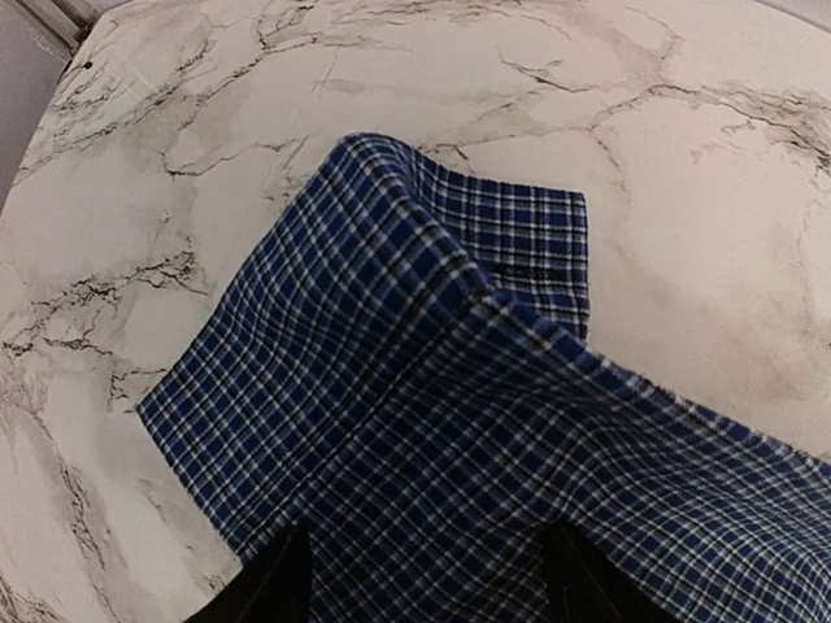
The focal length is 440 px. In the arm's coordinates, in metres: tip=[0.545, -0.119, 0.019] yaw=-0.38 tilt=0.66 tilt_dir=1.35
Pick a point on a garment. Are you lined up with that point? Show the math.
Garment: pixel (391, 388)
Going straight down, the gripper lands at: (428, 547)
Gap right in the image ≈ -0.005 m
Gap up in the image ≈ 0.037 m
Image right, in the arm's axes = (cos(yaw), sin(yaw)) = (cos(-0.38), sin(-0.38)) = (0.929, -0.371)
Image up, in the arm's axes = (-sin(yaw), cos(yaw)) = (0.371, 0.929)
Move = gap right × image right + gap up × image up = -0.005 × (0.929, -0.371) + 0.037 × (0.371, 0.929) = (0.009, 0.036) m
New position = tip + move = (0.545, -0.119) + (0.009, 0.036) = (0.554, -0.083) m
Length of the move = √(0.009² + 0.036²) = 0.037 m
Lined up (within 0.02 m)? 0.037 ≥ 0.02, so no
